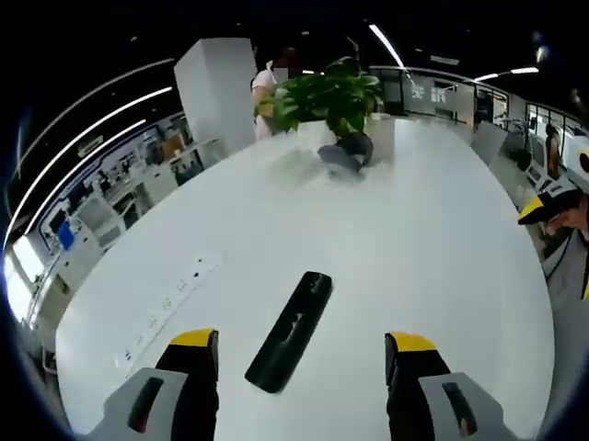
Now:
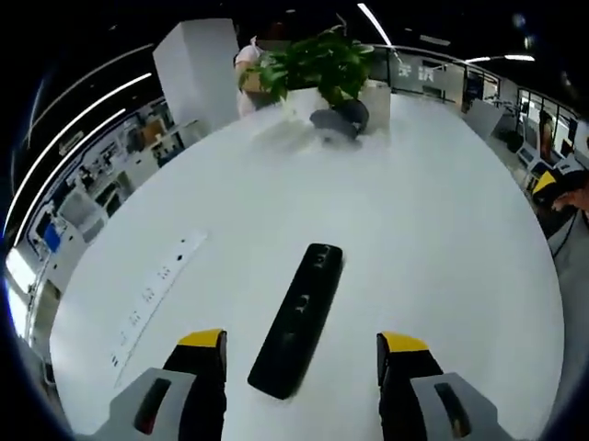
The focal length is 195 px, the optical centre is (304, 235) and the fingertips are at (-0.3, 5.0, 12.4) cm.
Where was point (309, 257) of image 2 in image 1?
[303, 283]
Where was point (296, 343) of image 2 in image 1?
[287, 350]
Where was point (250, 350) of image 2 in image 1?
[248, 352]
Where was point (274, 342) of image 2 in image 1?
[270, 347]
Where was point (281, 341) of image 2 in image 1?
[275, 347]
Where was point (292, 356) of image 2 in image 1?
[282, 359]
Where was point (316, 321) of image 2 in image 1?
[303, 335]
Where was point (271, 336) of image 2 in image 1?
[268, 342]
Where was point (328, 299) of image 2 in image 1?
[315, 318]
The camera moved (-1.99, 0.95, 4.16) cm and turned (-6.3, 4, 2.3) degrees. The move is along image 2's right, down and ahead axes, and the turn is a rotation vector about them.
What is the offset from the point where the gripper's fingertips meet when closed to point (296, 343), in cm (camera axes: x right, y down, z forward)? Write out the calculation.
Match in image 1: (287, 350)
Lens distortion: too large to triangulate
Depth ≈ 14.1 cm
Right of the camera ≈ -0.6 cm
Down from the camera ≈ 8.7 cm
From the fingertips = (right, down, depth) − fingertips = (-0.6, 8.7, 14.1) − (-0.3, 5.0, 12.4) = (-0.3, 3.7, 1.7) cm
Would the fingertips close on that exact spot? no
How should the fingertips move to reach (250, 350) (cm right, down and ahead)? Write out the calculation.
Match in image 1: (248, 352)
Lens distortion: too large to triangulate
Depth ≈ 15.3 cm
Right of the camera ≈ -5.0 cm
Down from the camera ≈ 10.6 cm
From the fingertips = (right, down, depth) − fingertips = (-5.0, 10.6, 15.3) − (-0.3, 5.0, 12.4) = (-4.7, 5.6, 2.9) cm
Would the fingertips close on that exact spot? no
